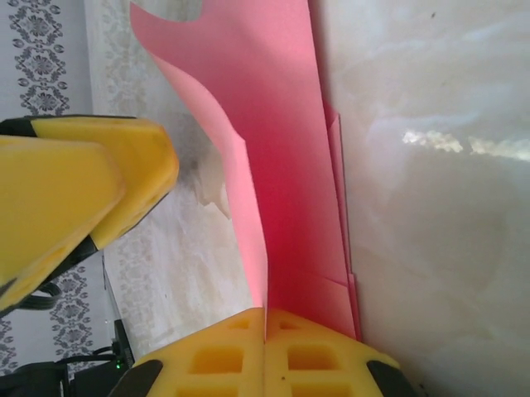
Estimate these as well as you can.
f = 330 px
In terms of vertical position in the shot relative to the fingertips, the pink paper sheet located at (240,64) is further up.
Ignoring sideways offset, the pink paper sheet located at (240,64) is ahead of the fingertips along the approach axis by 3.7 centimetres.
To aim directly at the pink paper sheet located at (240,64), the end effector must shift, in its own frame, up.
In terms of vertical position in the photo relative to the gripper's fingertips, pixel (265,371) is further down.
